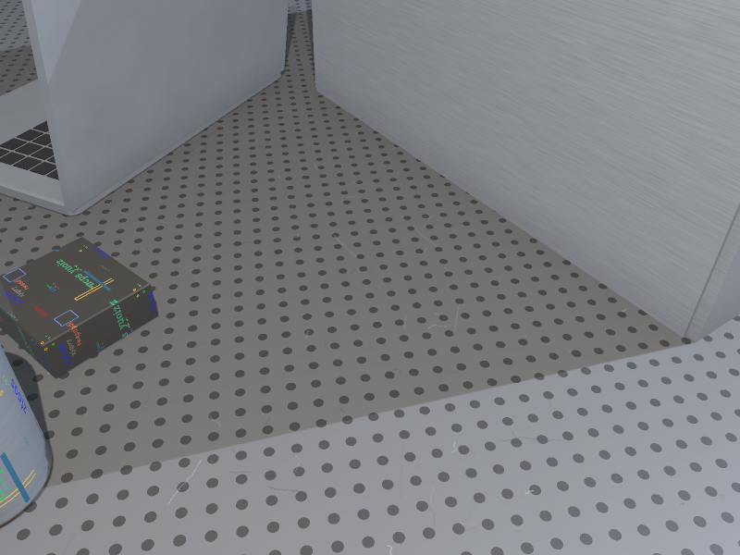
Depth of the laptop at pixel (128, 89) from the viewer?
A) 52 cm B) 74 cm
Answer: A) 52 cm
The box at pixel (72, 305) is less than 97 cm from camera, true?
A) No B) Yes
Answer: B) Yes
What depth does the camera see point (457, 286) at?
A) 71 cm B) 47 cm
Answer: B) 47 cm
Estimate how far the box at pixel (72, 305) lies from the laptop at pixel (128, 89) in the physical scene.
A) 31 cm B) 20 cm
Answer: B) 20 cm
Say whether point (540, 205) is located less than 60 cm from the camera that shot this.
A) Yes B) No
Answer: A) Yes
